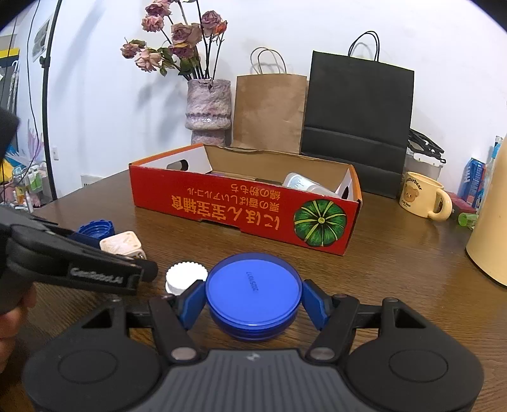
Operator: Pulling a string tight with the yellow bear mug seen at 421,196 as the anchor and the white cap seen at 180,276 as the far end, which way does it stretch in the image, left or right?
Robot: left
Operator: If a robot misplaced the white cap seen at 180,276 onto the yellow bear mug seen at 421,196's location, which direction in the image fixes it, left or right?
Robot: left
